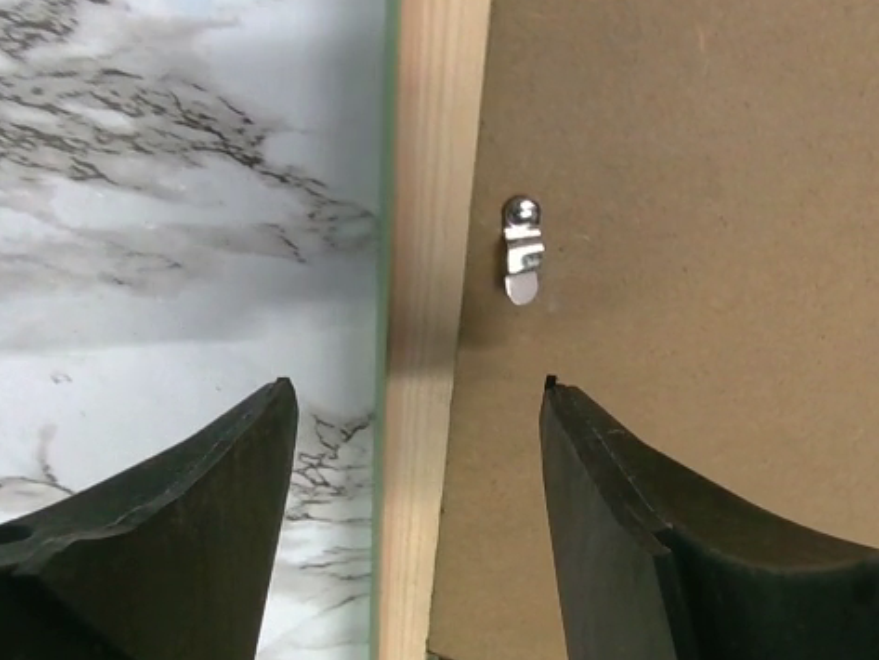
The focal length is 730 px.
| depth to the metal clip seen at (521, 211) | 146 mm. |
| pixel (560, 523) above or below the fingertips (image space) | Below. |
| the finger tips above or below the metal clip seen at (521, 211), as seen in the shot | Below. |
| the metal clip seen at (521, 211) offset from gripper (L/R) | Right 20 mm. |
